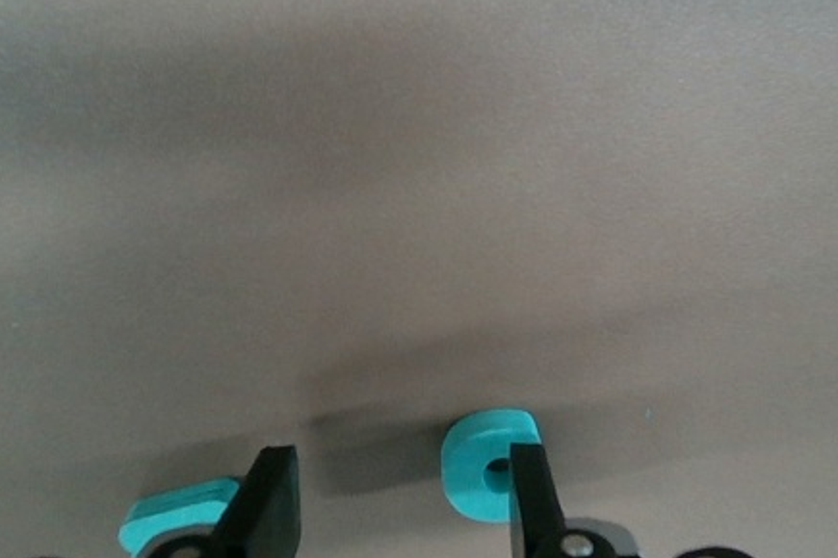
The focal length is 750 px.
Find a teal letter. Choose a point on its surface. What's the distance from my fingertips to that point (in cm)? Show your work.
Where the fingertips would meet: at (404, 486), depth: about 16.4 cm
Teal letter: at (488, 460), depth: about 16.0 cm
Ahead = object depth - fingertip depth = 16.0 - 16.4 = -0.4 cm
Right of the fingertips: about 1.8 cm
Down from the fingertips: about -0.7 cm
Straight-line distance = sqrt(ahead^2 + right^2 + down^2) = sqrt((-0.4)^2 + 1.8^2 + (-0.7)^2) = 2.0 cm
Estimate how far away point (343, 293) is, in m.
0.155
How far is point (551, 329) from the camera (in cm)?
16.1
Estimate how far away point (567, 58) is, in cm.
14.3
